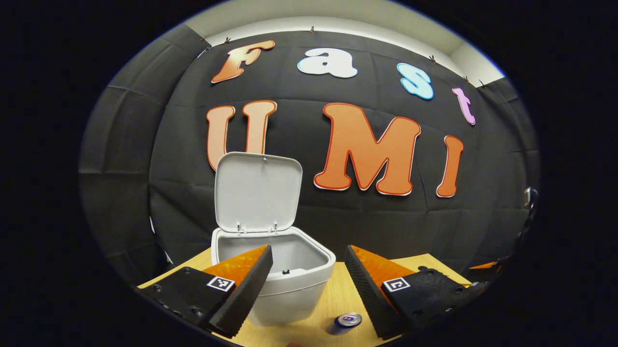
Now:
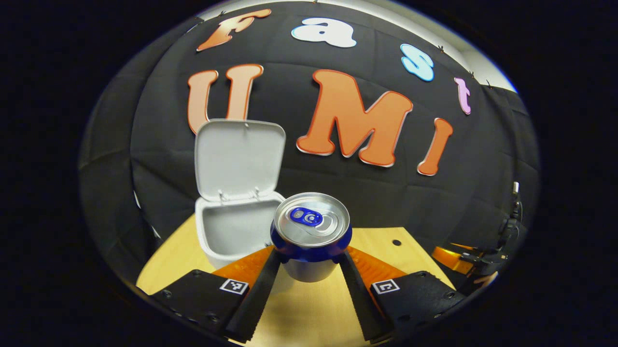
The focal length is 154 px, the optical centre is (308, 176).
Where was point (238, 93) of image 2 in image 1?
[255, 130]
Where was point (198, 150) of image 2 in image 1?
[218, 183]
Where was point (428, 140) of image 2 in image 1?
[442, 161]
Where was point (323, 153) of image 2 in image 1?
[341, 188]
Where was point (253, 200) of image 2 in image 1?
[271, 233]
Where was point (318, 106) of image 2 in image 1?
[332, 141]
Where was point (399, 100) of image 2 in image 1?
[407, 125]
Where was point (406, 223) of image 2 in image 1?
[431, 249]
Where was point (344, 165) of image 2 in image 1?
[362, 199]
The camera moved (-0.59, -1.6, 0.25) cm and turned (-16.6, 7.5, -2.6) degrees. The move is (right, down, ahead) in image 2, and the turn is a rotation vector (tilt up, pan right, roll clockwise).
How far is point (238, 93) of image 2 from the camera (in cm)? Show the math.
Match in image 1: (255, 130)
Lens distortion: too large to triangulate
Depth by eye ≈ 38.5 cm
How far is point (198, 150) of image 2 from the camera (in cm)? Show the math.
Match in image 1: (218, 183)
Lens distortion: too large to triangulate
Depth by eye ≈ 24.6 cm
